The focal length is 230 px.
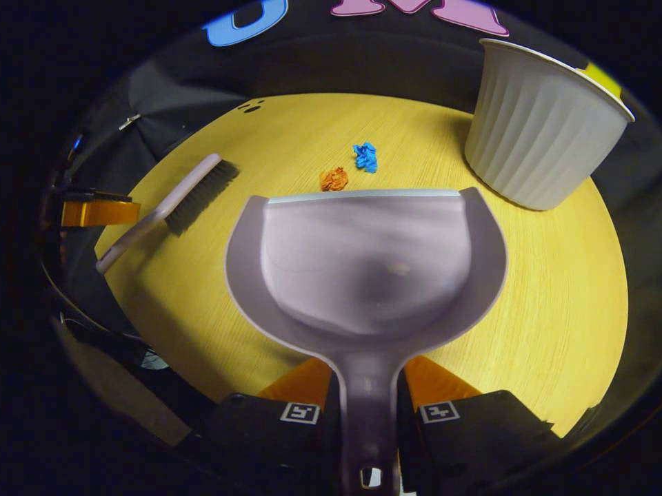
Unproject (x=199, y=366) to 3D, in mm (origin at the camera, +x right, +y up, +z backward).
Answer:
(-157, -147, -182)

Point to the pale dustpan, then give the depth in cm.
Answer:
[365, 262], 17.9 cm

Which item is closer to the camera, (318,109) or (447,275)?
(447,275)

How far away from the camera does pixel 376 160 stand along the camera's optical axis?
0.898 feet

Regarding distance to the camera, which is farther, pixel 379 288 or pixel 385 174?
pixel 385 174

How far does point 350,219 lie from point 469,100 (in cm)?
51.9

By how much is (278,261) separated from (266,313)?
5.9 centimetres

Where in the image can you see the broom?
[179, 203]

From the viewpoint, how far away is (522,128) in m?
0.139

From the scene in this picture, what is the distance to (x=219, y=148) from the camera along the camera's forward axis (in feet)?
1.355

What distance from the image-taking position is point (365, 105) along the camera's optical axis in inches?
16.46

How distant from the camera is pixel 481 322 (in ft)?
0.530

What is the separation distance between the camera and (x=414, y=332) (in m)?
0.143

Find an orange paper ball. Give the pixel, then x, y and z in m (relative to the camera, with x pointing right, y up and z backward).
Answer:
[334,179], at (0.002, 0.098, -0.267)

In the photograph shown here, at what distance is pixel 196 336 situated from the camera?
0.661 ft

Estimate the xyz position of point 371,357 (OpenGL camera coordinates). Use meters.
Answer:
(0.021, -0.073, -0.113)

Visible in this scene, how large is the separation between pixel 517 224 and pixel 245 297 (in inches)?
12.29

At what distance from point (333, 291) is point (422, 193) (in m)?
0.122

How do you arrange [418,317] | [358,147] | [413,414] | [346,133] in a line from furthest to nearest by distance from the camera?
[346,133]
[358,147]
[418,317]
[413,414]

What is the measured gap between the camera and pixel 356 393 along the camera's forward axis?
0.296ft

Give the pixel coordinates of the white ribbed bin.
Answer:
(541, 131)
